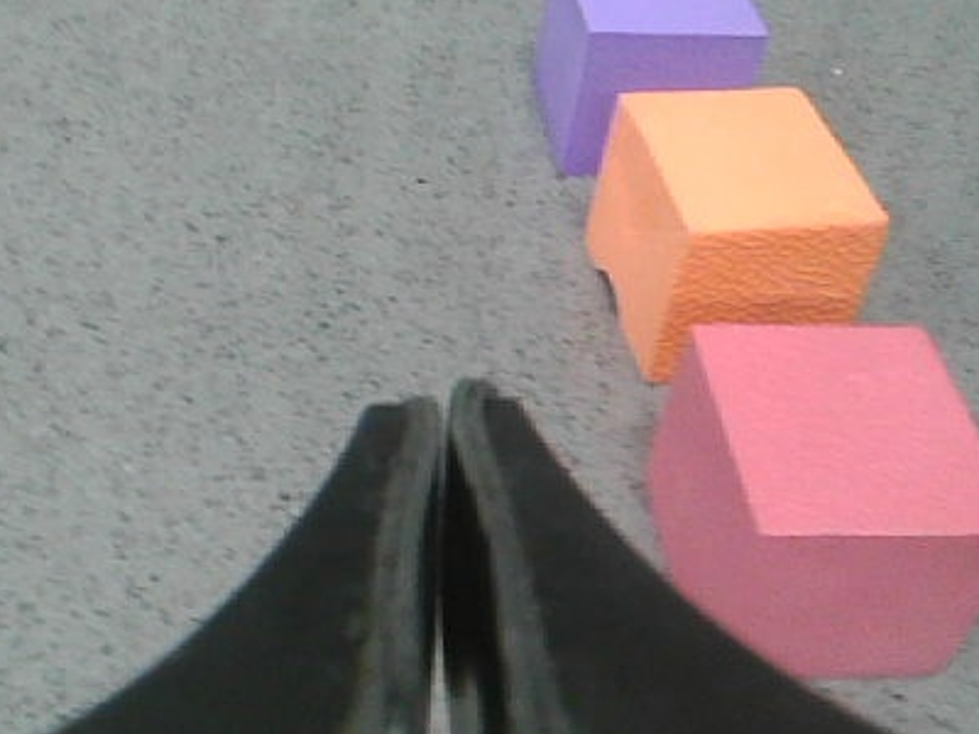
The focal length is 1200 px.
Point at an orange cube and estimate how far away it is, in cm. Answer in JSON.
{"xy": [735, 216], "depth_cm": 31.9}
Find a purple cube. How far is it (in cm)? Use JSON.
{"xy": [647, 15], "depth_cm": 39.5}
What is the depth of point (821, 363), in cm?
28.2
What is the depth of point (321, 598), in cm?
7.9
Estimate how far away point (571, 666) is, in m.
0.07
